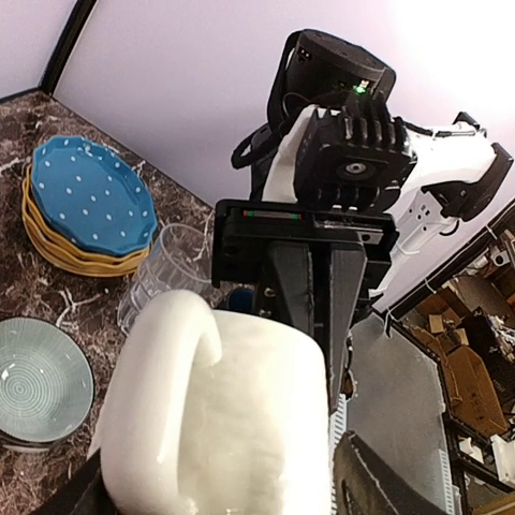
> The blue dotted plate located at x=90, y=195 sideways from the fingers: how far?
It comes to 18.1 cm left.
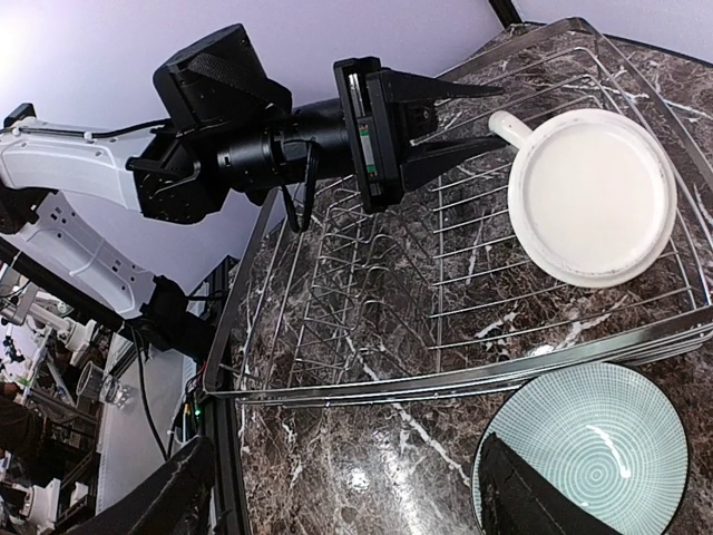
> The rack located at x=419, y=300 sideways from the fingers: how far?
It comes to 6.9 cm right.
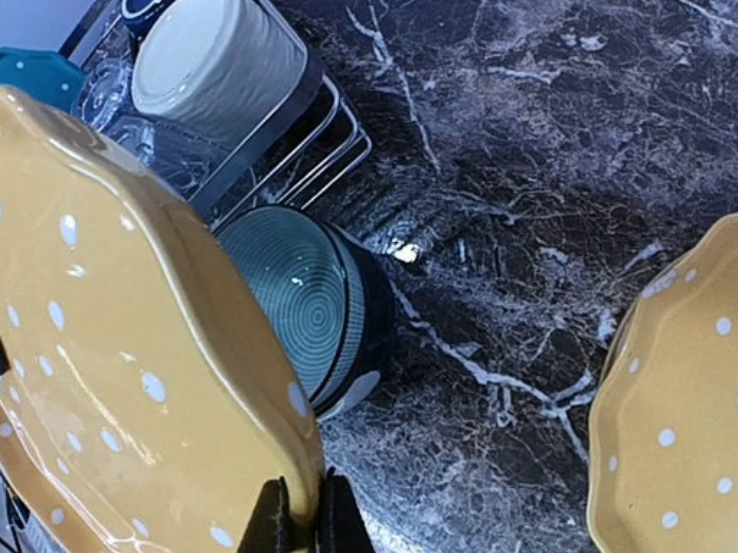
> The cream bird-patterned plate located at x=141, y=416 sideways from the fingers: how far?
It comes to 4.5 cm left.
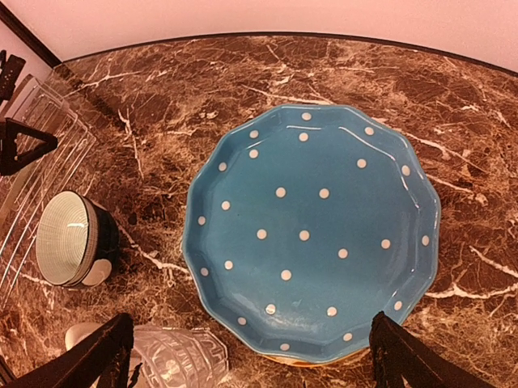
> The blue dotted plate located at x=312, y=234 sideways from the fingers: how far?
It comes to 4.4 cm right.
